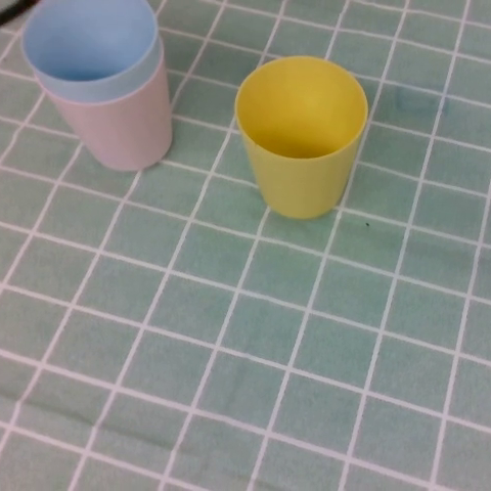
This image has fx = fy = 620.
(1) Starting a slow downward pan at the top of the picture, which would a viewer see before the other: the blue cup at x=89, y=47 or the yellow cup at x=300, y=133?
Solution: the blue cup
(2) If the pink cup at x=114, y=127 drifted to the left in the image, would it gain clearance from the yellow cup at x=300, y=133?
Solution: yes
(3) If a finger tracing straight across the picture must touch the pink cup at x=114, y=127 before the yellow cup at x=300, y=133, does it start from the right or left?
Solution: left
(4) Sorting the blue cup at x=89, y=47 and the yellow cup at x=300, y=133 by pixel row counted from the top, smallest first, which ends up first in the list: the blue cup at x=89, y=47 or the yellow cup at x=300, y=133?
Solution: the blue cup
